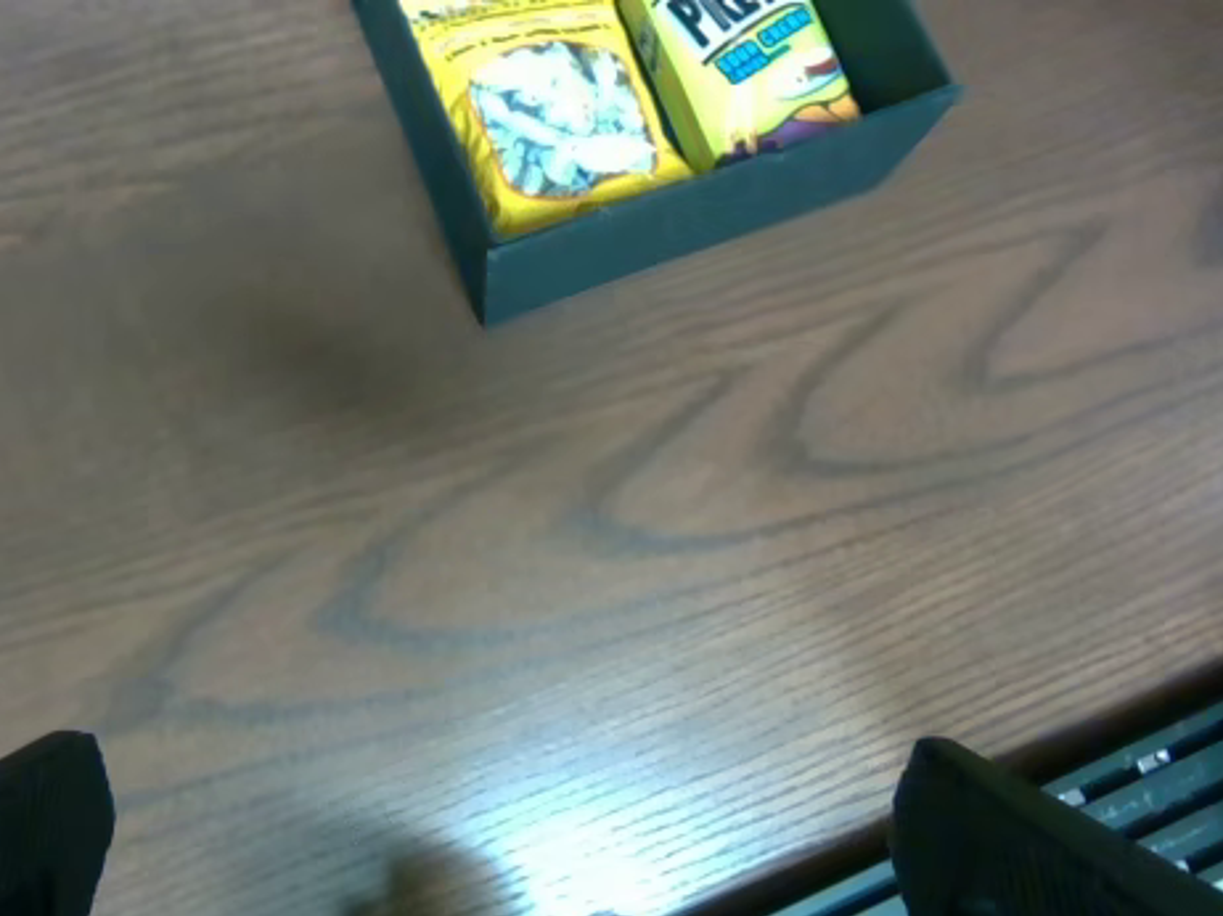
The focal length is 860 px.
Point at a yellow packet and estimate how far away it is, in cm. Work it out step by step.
Pixel: (525, 56)
Edge pixels: (454, 126), (630, 52)
Apparent size = sqrt((630 - 454)^2 + (126 - 52)^2) = 191 px
Physical size: about 8.7 cm
Depth = focal length * physical size / apparent size = 860 * 8.7 / 191 = 39.2 cm
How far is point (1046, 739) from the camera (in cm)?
36.1
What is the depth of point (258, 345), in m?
0.385
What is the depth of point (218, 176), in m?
0.400
